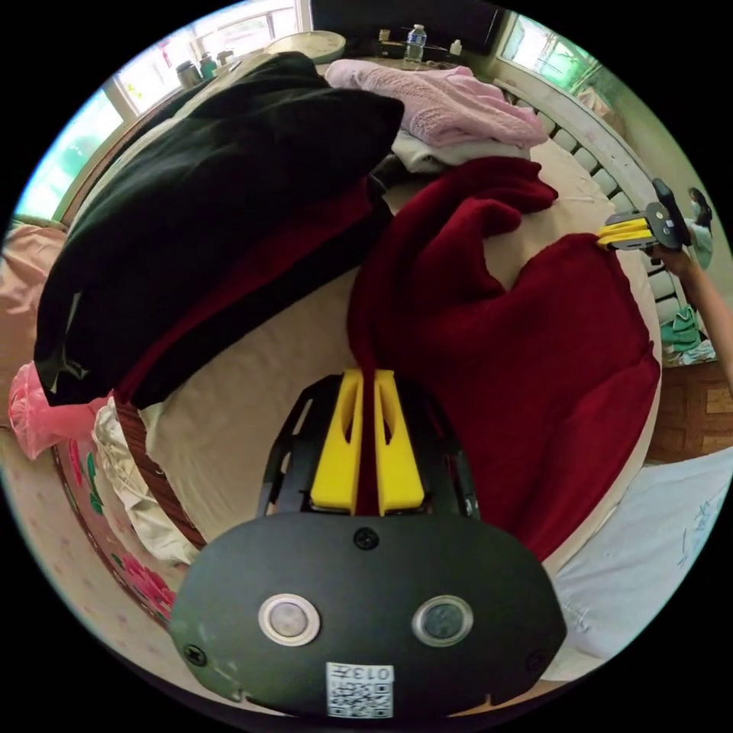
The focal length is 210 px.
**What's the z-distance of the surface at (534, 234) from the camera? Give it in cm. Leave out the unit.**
19.3

